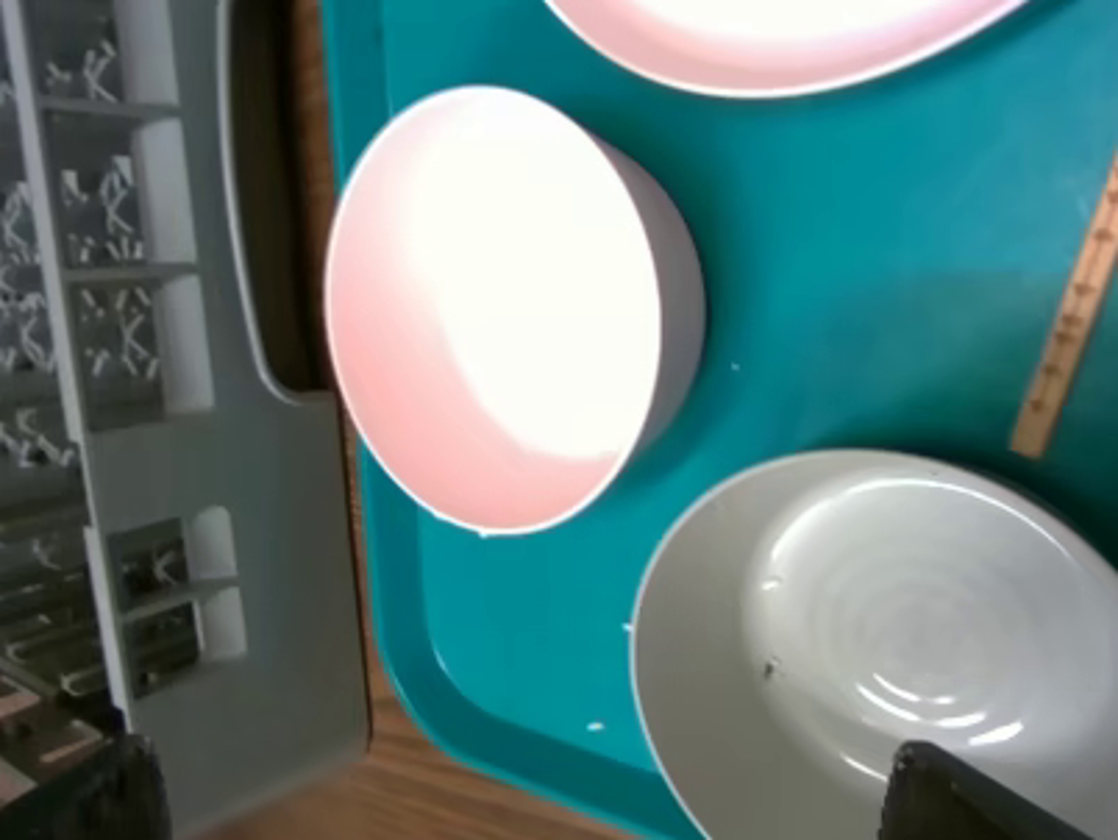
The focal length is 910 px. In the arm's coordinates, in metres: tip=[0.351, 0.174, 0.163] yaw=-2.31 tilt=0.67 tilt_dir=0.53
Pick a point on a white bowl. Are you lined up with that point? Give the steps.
White bowl: at (882, 610)
Going straight down, the gripper lands at: (920, 478)
Offset right in the picture ~ -0.007 m
Offset up in the picture ~ -0.039 m
Picture right, in the arm's axes = (cos(yaw), sin(yaw)) = (cos(-2.31), sin(-2.31)) = (-0.674, -0.739)
Picture up, in the arm's axes = (-sin(yaw), cos(yaw)) = (0.739, -0.674)
Move = offset right * picture right + offset up * picture up = -0.007 * (-0.674, -0.739) + (-0.039) * (0.739, -0.674) = (-0.024, 0.031) m
Goal = tip + move = (0.351, 0.174) + (-0.024, 0.031) = (0.327, 0.205) m
Distance to move = sqrt((-0.024)**2 + 0.031**2) = 0.039 m
Lined up (within 0.02 m)? 0.039 >= 0.02, so no
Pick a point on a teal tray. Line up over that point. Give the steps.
Teal tray: at (882, 198)
Going straight down, the gripper lands at: (920, 478)
Offset right in the picture ~ -0.018 m
Offset up in the picture ~ 0.065 m
Picture right, in the arm's axes = (cos(yaw), sin(yaw)) = (cos(-2.31), sin(-2.31)) = (-0.674, -0.739)
Picture up, in the arm's axes = (-sin(yaw), cos(yaw)) = (0.739, -0.674)
Move = offset right * picture right + offset up * picture up = -0.018 * (-0.674, -0.739) + 0.065 * (0.739, -0.674) = (0.060, -0.031) m
Goal = tip + move = (0.351, 0.174) + (0.060, -0.031) = (0.411, 0.143) m
Distance to move = sqrt(0.060**2 + (-0.031)**2) = 0.068 m
Lined up before moving (within 0.02 m)? 0.068 >= 0.02, so no
